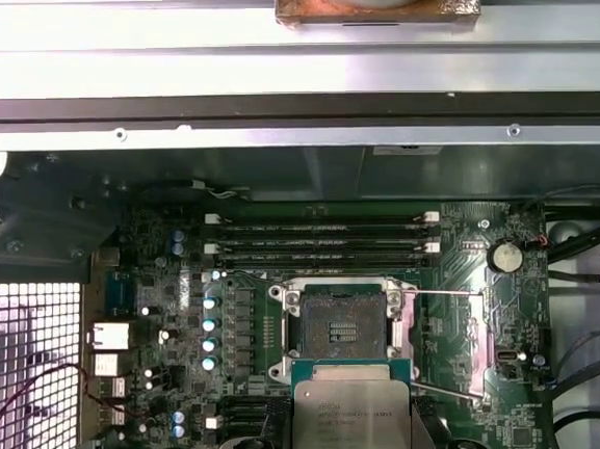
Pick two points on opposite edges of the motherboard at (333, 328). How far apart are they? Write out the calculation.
Physical span: about 29.8 cm
Edges: (96, 325), (548, 332)
Apparent span = sqrt((548 - 96)^2 + (332 - 325)^2) = 452 px
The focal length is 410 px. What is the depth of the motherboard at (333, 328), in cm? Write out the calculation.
Distance = focal length * physical span / apparent span = 410 * 29.8 / 452 = 27.0 cm
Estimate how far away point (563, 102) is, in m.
0.142
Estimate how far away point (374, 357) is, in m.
0.280
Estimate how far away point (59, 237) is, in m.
0.210
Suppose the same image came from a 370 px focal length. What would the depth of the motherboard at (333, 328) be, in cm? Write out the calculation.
Distance = focal length * physical span / apparent span = 370 * 29.8 / 452 = 24.4 cm
